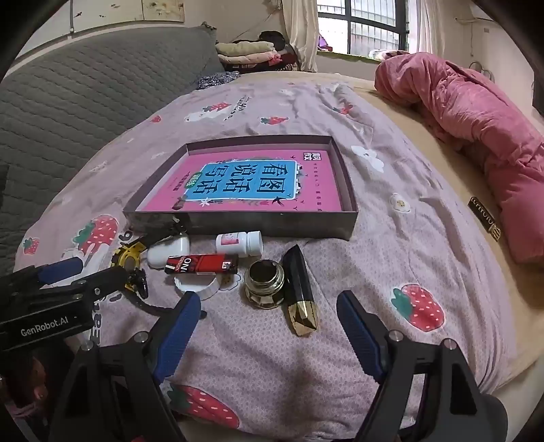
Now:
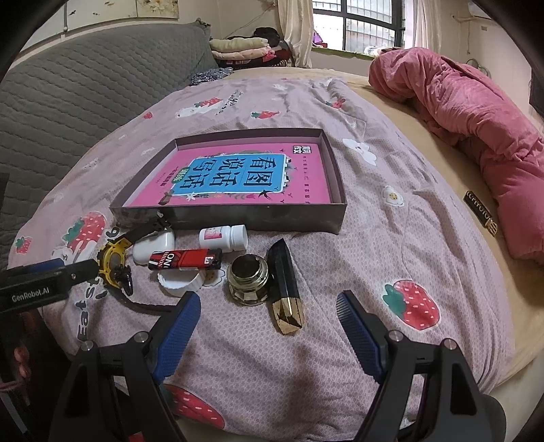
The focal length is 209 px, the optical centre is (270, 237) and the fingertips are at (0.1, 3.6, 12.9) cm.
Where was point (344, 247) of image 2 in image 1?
[355, 252]
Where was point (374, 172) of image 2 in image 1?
[382, 179]
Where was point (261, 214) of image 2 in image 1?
[274, 221]
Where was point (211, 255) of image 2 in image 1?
[229, 260]
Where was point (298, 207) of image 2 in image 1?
[310, 214]
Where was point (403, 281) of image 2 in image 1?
[410, 285]
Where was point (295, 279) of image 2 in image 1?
[310, 284]
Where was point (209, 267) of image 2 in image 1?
[226, 272]
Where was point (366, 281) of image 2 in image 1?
[375, 285]
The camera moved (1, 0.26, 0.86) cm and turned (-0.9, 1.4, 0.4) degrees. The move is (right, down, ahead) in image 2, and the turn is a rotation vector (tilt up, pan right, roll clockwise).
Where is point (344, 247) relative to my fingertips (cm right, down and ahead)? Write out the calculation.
Same point in image 1: (355, 252)
Lens distortion: small
Without the rotation = (355, 252) rotated by (0.9, -1.4, -0.4) degrees = (349, 248)
Disparity in x = 349 − 344 = 5 px, too small to triangulate
Depth by eye ≈ 19.7 cm
Right of the camera ≈ 7.4 cm
Down from the camera ≈ 0.9 cm
From the fingertips = (right, down, depth) − fingertips = (7.4, 0.9, 19.7) − (0.1, 3.6, 12.9) = (7.3, -2.7, 6.8) cm
Would the fingertips close on that exact spot? no
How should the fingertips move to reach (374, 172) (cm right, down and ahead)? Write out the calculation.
Same point in image 1: (382, 179)
Lens distortion: too large to triangulate
Depth by eye ≈ 27.4 cm
Right of the camera ≈ 15.6 cm
Down from the camera ≈ -9.8 cm
From the fingertips = (right, down, depth) − fingertips = (15.6, -9.8, 27.4) − (0.1, 3.6, 12.9) = (15.5, -13.4, 14.5) cm
Would the fingertips close on that exact spot? no
